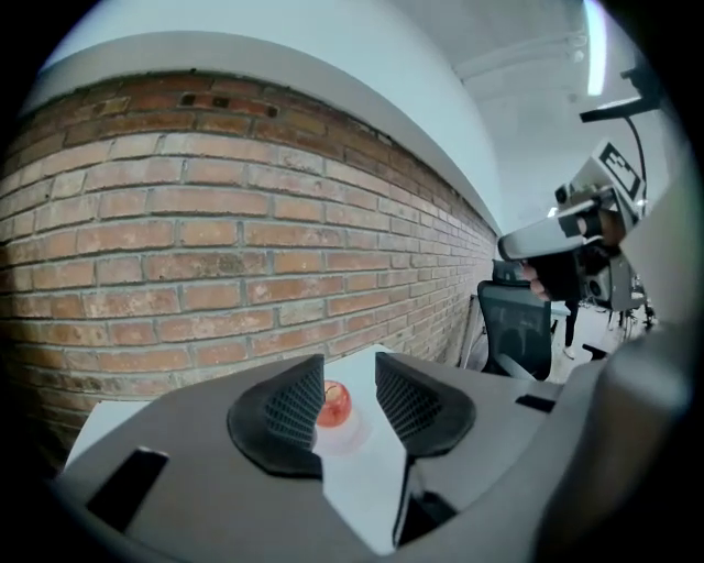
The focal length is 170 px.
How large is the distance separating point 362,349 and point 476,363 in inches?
66.64

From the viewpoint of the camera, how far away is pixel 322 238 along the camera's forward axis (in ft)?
1.237

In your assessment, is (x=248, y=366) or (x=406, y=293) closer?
(x=248, y=366)

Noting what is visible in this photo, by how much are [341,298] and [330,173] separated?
1.046 ft

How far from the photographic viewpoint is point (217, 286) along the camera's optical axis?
0.841 ft

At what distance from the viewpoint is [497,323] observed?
25.40 inches

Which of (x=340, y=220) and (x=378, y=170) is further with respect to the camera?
(x=378, y=170)

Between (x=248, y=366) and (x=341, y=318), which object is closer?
(x=248, y=366)

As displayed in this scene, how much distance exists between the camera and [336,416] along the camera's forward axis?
22.1 cm

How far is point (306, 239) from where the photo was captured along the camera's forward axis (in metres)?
0.354

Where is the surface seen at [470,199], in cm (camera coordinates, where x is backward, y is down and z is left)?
(-85.0, -50.1, -75.2)

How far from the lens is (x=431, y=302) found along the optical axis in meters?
0.744

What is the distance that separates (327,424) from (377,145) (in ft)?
2.349

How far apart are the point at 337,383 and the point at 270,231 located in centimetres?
30.9

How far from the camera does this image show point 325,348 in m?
0.411

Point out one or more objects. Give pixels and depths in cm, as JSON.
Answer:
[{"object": "apple", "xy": [336, 404], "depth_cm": 22.5}]

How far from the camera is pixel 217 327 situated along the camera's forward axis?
25.9 centimetres

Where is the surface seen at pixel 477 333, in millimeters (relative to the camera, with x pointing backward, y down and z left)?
(-1665, 665, -1544)
